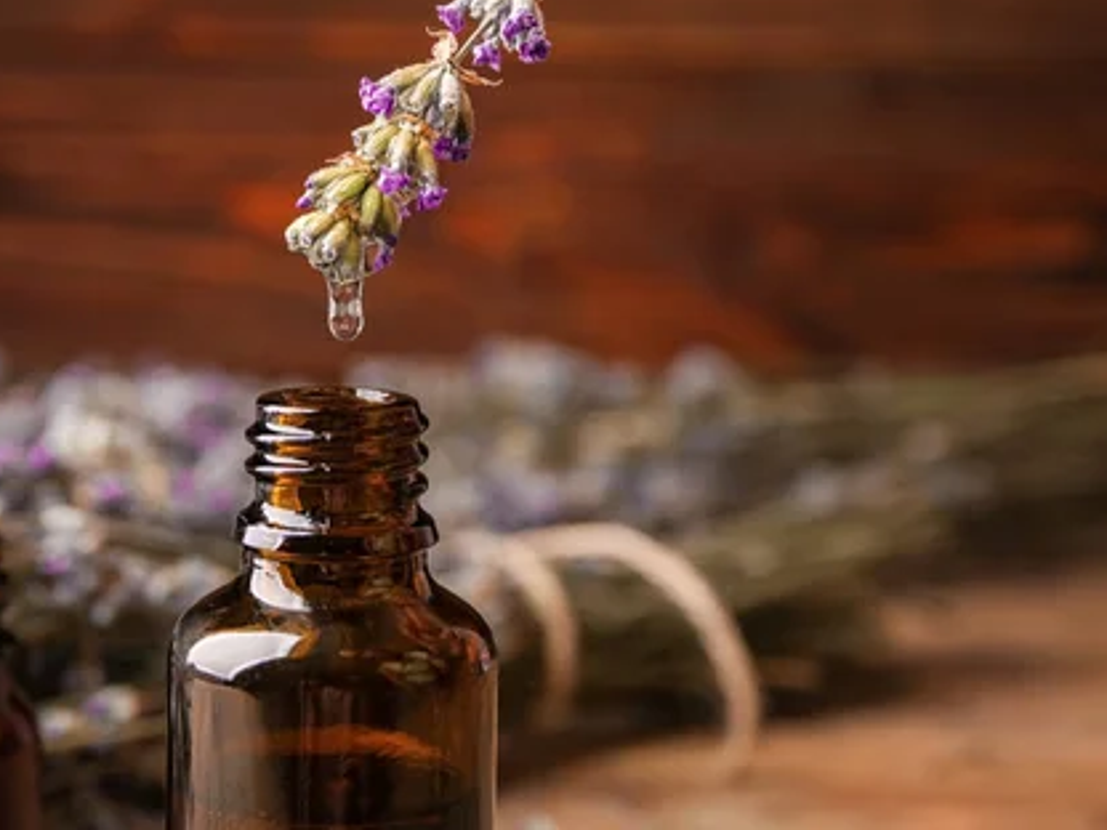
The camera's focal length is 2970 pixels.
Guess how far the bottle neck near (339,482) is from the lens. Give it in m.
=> 0.290 m
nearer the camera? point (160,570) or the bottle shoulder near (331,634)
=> The bottle shoulder near (331,634)
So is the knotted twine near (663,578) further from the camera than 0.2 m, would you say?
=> Yes
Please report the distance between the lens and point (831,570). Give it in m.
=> 0.468 m
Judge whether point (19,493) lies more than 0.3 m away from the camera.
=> Yes
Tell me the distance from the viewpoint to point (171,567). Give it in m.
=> 0.383 m
